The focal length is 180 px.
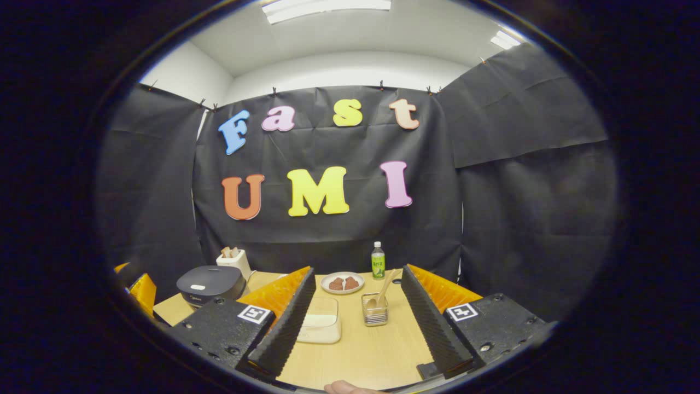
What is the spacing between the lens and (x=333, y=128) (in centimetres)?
104.0

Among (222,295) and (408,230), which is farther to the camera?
(408,230)

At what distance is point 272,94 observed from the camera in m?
1.031

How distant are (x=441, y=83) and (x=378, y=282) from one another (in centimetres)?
189.0

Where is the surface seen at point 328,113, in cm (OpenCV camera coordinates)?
(-16.0, -66.6, 104.5)

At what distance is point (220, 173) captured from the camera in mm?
955

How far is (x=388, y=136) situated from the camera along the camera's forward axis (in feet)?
3.420

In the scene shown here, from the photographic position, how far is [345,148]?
1.038 metres

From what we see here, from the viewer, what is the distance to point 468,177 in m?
0.934

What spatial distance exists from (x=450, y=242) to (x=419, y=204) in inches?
14.69

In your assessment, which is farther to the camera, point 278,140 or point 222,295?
point 278,140

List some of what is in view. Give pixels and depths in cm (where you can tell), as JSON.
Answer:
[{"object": "closed rice cooker", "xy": [210, 283]}, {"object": "toaster", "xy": [233, 260], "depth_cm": 65.7}, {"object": "plate", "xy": [343, 284], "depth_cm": 73.4}, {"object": "green bottle", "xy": [378, 260], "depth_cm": 78.0}, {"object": "chopstick holder", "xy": [374, 311], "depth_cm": 41.6}, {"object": "rice container", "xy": [321, 326], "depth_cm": 36.3}]

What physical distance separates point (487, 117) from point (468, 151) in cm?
30.0

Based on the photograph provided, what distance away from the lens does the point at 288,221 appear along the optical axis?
0.978 metres

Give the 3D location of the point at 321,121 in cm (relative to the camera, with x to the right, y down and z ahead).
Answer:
(-20.4, -59.3, 103.8)

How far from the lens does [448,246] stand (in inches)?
39.40

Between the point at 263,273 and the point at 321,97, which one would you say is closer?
the point at 263,273

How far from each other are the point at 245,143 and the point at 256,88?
68.7 centimetres
